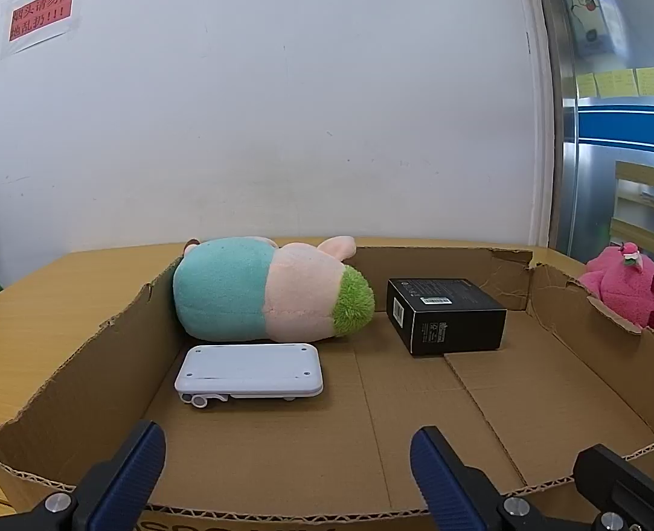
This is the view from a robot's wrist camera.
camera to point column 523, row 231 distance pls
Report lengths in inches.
38.4

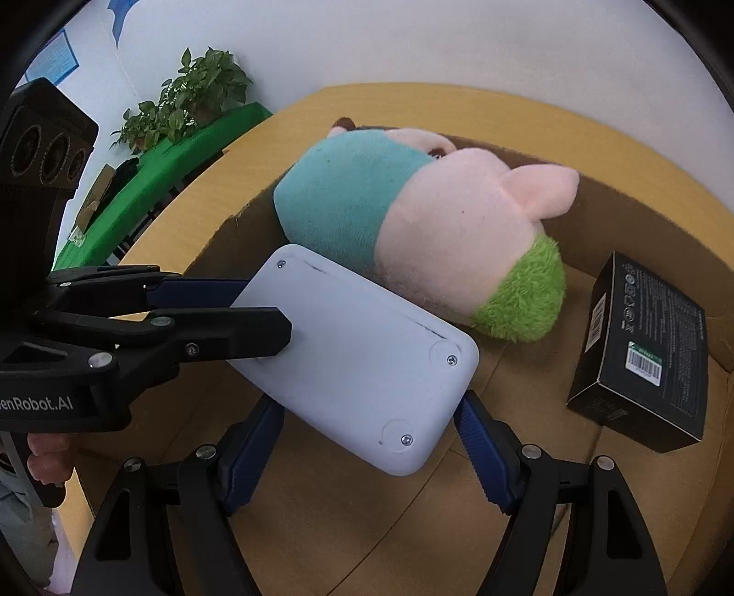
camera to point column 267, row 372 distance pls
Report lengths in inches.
4.1

